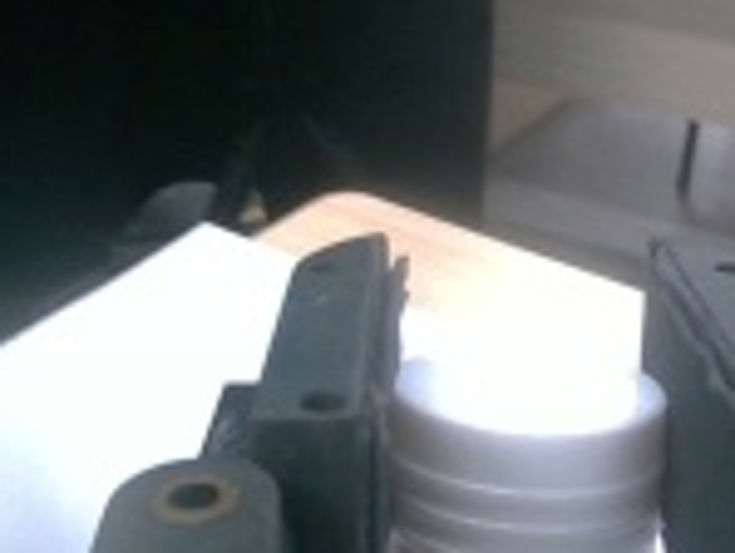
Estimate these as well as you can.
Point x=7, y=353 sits 521 mm from the camera.
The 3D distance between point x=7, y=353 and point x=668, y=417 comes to 472 mm.
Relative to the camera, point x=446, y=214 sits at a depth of 1485 mm.
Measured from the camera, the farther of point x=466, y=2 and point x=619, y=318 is point x=466, y=2.
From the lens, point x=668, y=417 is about 93 mm away.
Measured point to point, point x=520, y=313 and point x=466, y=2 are 839 mm apart.
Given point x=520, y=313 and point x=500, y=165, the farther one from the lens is point x=500, y=165.
